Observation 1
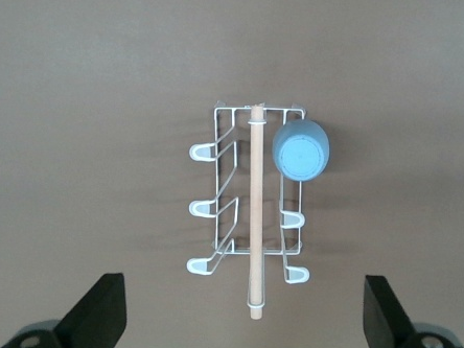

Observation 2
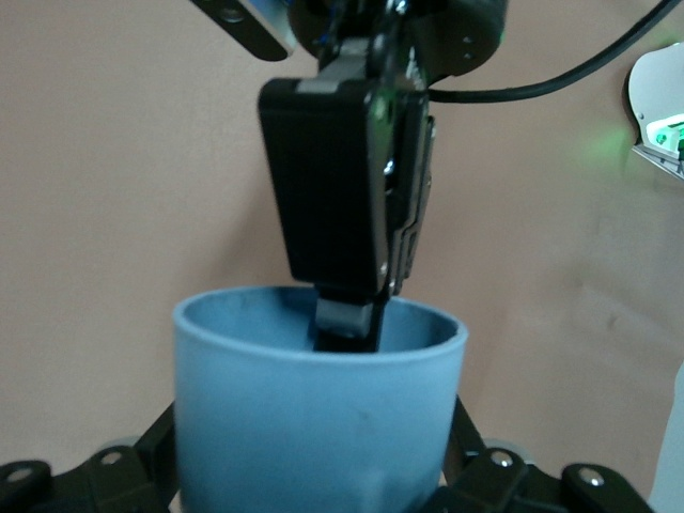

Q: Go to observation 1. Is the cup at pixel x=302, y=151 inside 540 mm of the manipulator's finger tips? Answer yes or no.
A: yes
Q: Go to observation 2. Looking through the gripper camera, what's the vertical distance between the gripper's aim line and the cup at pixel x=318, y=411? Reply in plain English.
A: The vertical component of the cup at pixel x=318, y=411's offset from the gripper axis, in the wrist image, is 36 mm up.
